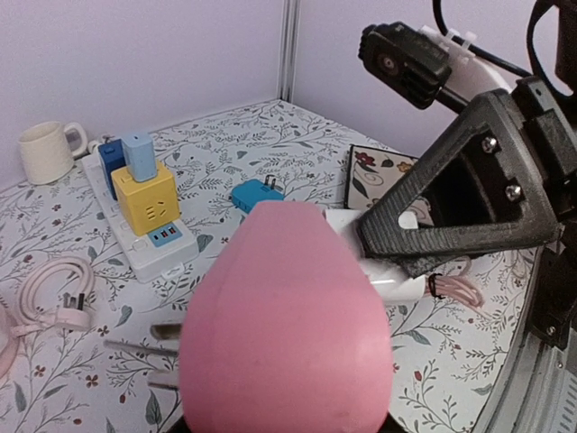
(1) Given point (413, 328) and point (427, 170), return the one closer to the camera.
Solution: point (427, 170)
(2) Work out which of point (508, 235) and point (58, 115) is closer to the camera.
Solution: point (508, 235)
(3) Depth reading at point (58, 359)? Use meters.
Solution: 0.217 m
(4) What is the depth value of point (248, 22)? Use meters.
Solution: 0.653 m
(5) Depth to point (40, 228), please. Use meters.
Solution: 0.347 m
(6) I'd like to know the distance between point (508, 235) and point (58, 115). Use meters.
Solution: 0.662 m
